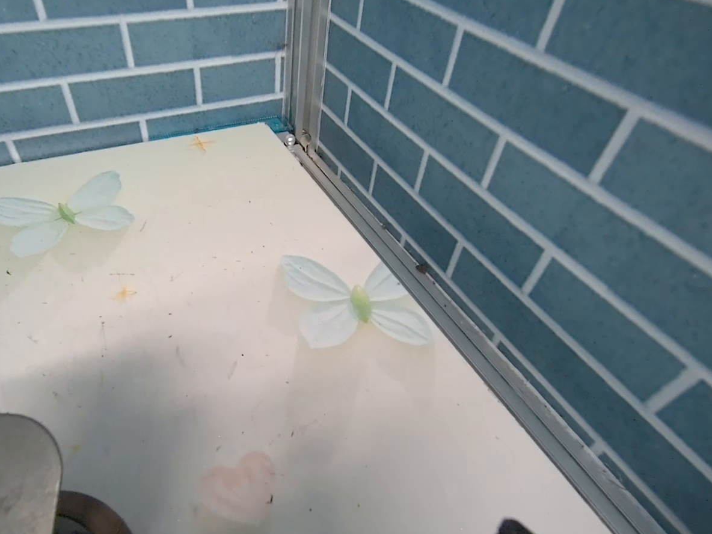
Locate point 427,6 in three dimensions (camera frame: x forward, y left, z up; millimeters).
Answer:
(330, -47, 175)

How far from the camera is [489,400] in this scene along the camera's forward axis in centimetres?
25.2

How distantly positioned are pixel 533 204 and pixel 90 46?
0.388 m

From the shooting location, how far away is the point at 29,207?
0.969 feet

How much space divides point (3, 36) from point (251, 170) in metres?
0.227

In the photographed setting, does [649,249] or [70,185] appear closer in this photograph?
[649,249]

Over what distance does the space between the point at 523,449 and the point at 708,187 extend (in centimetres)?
14.1

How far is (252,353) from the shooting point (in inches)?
9.50

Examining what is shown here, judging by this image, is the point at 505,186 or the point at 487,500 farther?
the point at 505,186

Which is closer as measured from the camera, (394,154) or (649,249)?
(649,249)

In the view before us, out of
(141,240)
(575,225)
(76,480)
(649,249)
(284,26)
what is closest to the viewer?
(76,480)

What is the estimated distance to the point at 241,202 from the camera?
1.142 ft

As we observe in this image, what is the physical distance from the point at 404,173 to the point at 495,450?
240 millimetres

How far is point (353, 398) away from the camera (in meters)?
0.233

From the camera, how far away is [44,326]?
22.3cm

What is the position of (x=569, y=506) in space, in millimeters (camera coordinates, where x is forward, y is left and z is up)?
(215, -104, -113)

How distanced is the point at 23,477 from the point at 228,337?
15.2 cm

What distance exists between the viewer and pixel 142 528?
0.161 m

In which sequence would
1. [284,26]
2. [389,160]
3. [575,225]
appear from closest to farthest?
1. [575,225]
2. [389,160]
3. [284,26]

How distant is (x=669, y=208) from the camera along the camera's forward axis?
0.229 m

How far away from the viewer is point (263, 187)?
369 millimetres

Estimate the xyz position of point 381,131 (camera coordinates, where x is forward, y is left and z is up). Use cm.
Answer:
(40.7, -2.0, 11.7)

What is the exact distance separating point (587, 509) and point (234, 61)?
45.7cm
